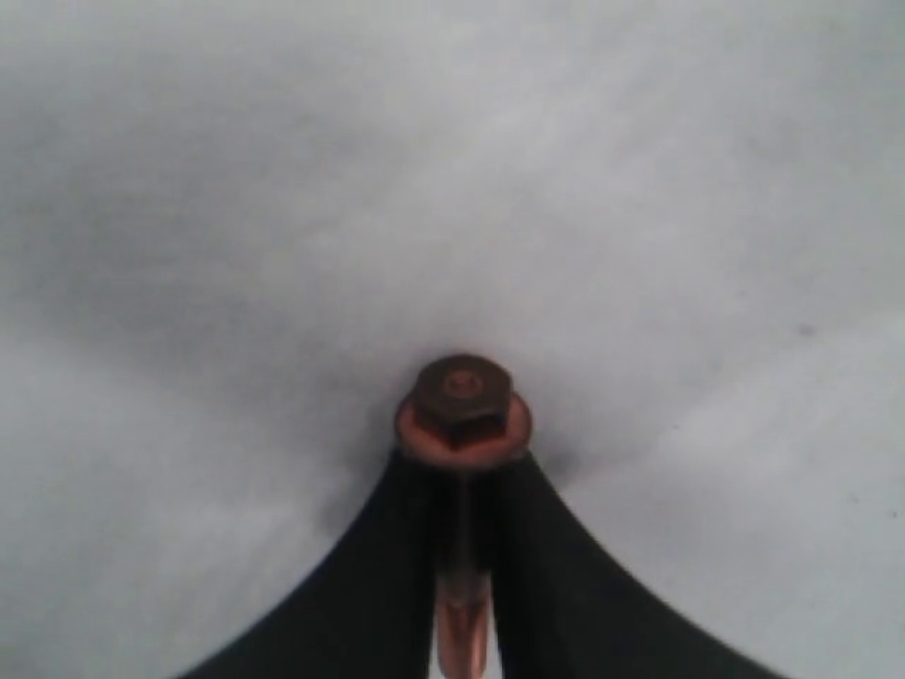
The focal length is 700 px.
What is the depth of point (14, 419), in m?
0.094
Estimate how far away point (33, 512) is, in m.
0.101
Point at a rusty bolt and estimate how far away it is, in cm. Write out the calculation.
Position in the image: (463, 392)
Edge pixels: (412, 402), (509, 402)
Span in pixels = 509 - 412 = 97 px
Actual span ~ 1.4 cm
Depth = focal length * actual span / span in pixels = 700 * 1.4 / 97 = 10.1 cm
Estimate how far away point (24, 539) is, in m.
0.102
